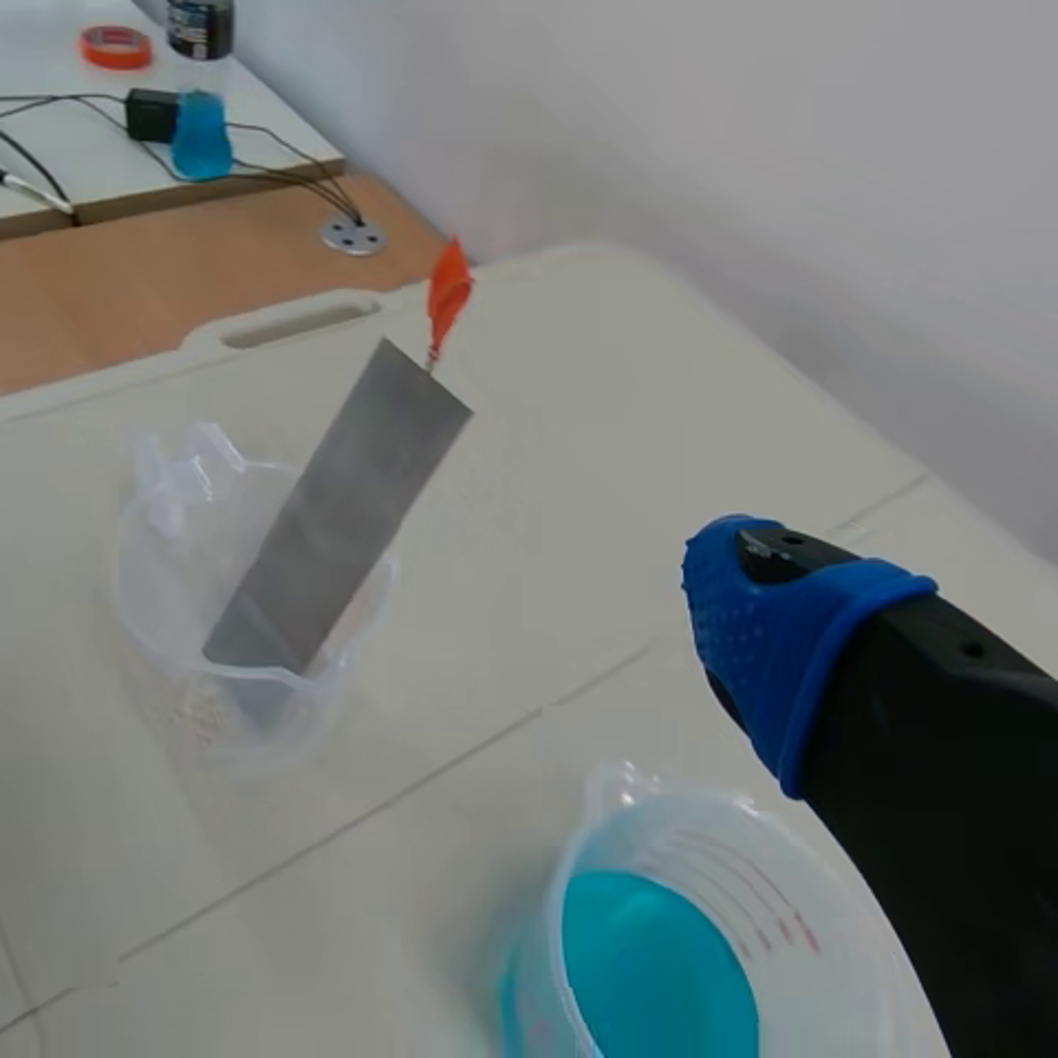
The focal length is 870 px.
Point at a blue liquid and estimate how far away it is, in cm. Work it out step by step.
Position in the image: (203, 142)
Edges: (173, 136), (228, 136)
Apparent span = 228 − 173 = 55 px
Physical span ≈ 6.0 cm
Distance = focal length × physical span ÷ apparent span = 870 × 6.0 ÷ 55 = 94.9 cm
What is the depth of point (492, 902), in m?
0.31
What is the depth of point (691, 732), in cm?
37.2
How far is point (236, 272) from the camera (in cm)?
89.0
